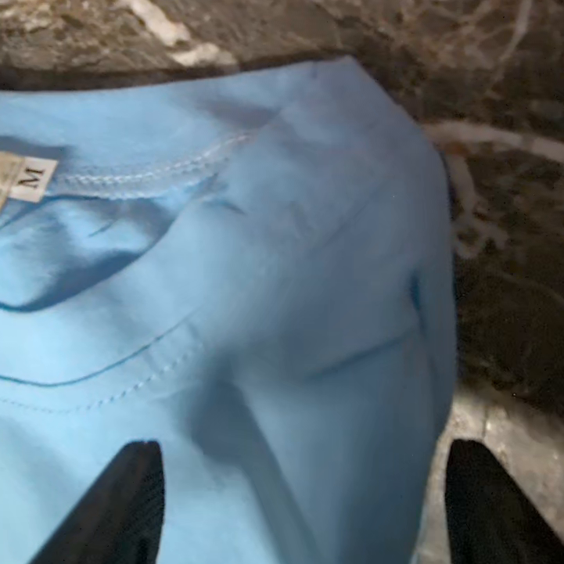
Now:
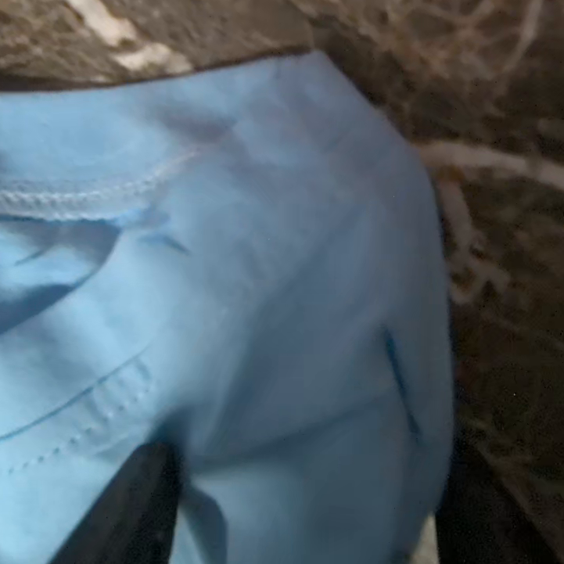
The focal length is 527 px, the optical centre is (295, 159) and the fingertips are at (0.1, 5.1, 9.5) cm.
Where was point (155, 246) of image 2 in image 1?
[215, 210]
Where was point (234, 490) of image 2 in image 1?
[279, 418]
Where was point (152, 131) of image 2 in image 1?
[201, 120]
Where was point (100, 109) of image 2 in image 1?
[156, 102]
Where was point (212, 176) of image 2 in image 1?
[267, 150]
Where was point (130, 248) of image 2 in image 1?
[193, 213]
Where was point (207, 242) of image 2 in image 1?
[262, 203]
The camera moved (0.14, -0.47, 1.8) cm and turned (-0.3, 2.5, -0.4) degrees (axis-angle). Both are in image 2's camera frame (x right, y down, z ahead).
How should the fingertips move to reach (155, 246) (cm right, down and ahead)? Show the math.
Same point in image 1: (215, 210)
Lens distortion: small
Corrected for the turn = (215, 210) rotated by (0.3, -2.5, 0.4) degrees = (191, 207)
Shift in y = 207 − 246 = -39 px
Pixels from centre = 207 − 159 = 48 px
Depth = (focal length × move down − pixels from centre × move ahead) ÷ shift = (527 × (-0.47) − 48 × 1.8) ÷ (-39) = (-247.69 − 86.4) ÷ (-39) = -334.09 ÷ (-39) = 8.6 cm
Right of the camera = (x − centre x) × depth ÷ focal length = (155 − 295) × 8.6 ÷ 527 = -2.3 cm
Down from the camera = (y − centre y) × depth ÷ focal length = (246 − 159) × 8.6 ÷ 527 = 1.4 cm
Offset = (right, down, depth) − fingertips = (-2.3, 1.4, 8.6) − (0.1, 5.1, 9.5) = (-2.4, -3.7, -0.9) cm
Would the fingertips close on that exact spot? no
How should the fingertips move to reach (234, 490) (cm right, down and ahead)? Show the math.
Same point in image 1: (279, 418)
Lens distortion: small
Corrected for the turn = (279, 418) rotated by (0.3, -2.5, 0.4) degrees = (254, 415)
Shift in y = 415 − 490 = -75 px
Pixels from centre = 415 − 159 = 256 px
Depth = (focal length × move down − pixels from centre × move ahead) ÷ shift = (527 × (-0.47) − 256 × 1.8) ÷ (-75) = (-247.69 − 460.8) ÷ (-75) = -708.49 ÷ (-75) = 9.4 cm
Right of the camera ≈ -1.1 cm
Down from the camera ≈ 5.5 cm
Offset = (right, down, depth) − fingertips = (-1.1, 5.5, 9.4) − (0.1, 5.1, 9.5) = (-1.2, 0.4, -0.1) cm
Would the fingertips close on that exact spot? yes
